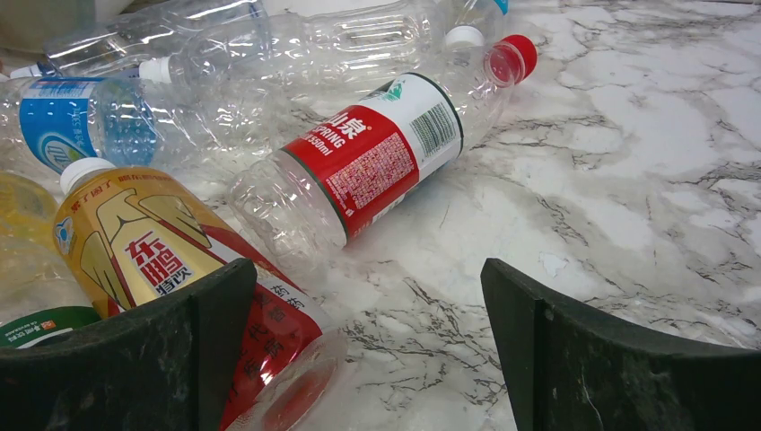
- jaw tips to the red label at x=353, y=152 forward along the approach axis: 2.7 inches
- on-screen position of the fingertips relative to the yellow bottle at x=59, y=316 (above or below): above
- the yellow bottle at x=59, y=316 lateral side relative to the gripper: left
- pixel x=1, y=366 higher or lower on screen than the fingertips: lower
